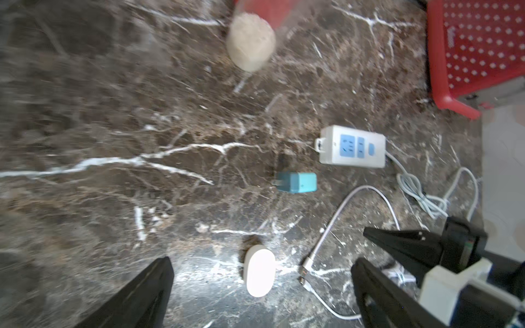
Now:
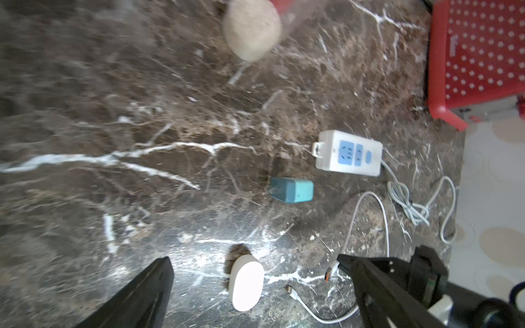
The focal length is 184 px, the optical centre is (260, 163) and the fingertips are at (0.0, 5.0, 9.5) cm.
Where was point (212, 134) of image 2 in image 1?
[221, 135]
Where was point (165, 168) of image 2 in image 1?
[183, 167]
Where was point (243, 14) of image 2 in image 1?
[242, 32]
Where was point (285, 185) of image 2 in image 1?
[289, 177]
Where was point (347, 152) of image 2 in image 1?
[348, 145]
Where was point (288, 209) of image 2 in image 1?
[296, 202]
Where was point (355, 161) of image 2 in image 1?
[358, 154]
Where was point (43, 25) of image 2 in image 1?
[90, 59]
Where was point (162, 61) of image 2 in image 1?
[177, 78]
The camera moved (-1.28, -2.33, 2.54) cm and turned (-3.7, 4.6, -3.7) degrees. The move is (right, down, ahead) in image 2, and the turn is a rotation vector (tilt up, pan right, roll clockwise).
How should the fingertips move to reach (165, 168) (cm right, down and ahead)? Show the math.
Match in image 1: (183, 167)
Lens distortion: small
Corrected for the turn = (183, 167) rotated by (3.7, -4.6, 3.7) degrees = (165, 149)
Parallax in y = 149 - 168 = -19 px
Pixels from centre = 149 - 163 = -14 px
Depth = (focal length · move down - pixels from centre · move ahead) / parallax = (184 · (-2.33) - (-14) · 2.54) / (-19) = (-428.72 - (-35.56)) / (-19) = -393.16 / (-19) = 20.7 cm
Right of the camera = (x - centre x) · depth / focal length = (165 - 260) · 20.7 / 184 = -10.7 cm
Down from the camera = (y - centre y) · depth / focal length = (168 - 163) · 20.7 / 184 = 0.6 cm
From the fingertips = (right, down, depth) - fingertips = (-10.7, 0.6, 20.7) - (0.0, 5.0, 9.5) = (-10.7, -4.4, 11.2) cm
Would closing now pinch that exact spot? no
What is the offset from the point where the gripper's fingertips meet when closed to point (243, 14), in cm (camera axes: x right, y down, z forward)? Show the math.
Match in image 1: (242, 32)
Lens distortion: small
Corrected for the turn = (242, 32) rotated by (3.7, -4.6, 3.7) degrees = (235, 10)
Parallax in x = 235 - 243 = -8 px, too small to triangulate
Depth ≈ 19.4 cm
Right of the camera ≈ -1.7 cm
Down from the camera ≈ -14.8 cm
From the fingertips = (right, down, depth) - fingertips = (-1.7, -14.8, 19.4) - (0.0, 5.0, 9.5) = (-1.7, -19.8, 9.9) cm
Would closing now pinch that exact spot? no
